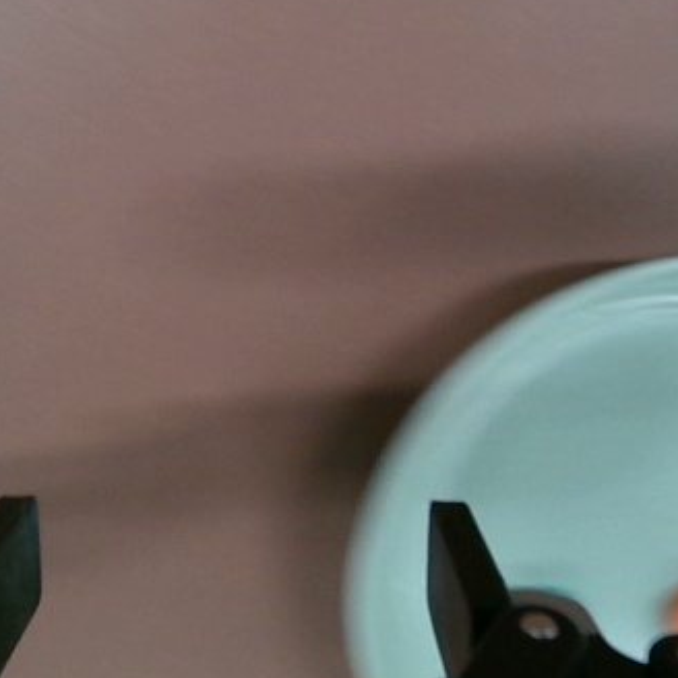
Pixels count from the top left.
How far is the green plate at (660, 424) displaced sideways from the gripper fingers? Reply in plain English.
=> 125 mm to the right or so.
Would the hand remain short of the green plate at (660, 424) following a 50 mm forward move along its axis? Answer yes or no.
=> yes
